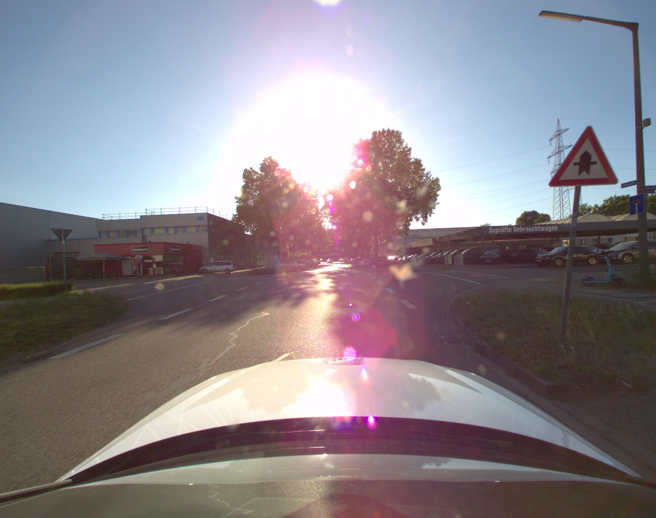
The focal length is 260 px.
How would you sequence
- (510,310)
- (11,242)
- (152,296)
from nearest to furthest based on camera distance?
(510,310) → (152,296) → (11,242)

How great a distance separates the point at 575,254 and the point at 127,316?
27262mm

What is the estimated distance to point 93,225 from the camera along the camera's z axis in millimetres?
50050

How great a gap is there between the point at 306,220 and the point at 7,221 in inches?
1602

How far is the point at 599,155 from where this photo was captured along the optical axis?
3235mm

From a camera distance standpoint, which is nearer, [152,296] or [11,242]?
[152,296]

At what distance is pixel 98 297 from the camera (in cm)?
905

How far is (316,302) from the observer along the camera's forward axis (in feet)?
29.5

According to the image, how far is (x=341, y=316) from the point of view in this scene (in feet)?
22.6

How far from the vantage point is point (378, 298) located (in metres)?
9.52

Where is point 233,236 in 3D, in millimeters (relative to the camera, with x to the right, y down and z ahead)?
(-17318, -4111, 48615)

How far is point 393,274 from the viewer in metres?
20.6

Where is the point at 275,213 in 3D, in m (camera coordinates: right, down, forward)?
(-8.02, -6.84, 40.45)

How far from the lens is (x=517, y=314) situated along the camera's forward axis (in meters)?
5.11

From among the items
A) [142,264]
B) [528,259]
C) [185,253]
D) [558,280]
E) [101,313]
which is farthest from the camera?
[185,253]

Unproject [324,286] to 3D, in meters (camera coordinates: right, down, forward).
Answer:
(-0.15, 1.40, 13.52)

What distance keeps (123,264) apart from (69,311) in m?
28.9

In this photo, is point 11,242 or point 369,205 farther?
point 11,242

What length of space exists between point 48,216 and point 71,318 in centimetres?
5240

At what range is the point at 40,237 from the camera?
41435 millimetres

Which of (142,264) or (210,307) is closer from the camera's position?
(210,307)

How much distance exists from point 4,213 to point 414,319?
55937 millimetres

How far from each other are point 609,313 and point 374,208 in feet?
98.6
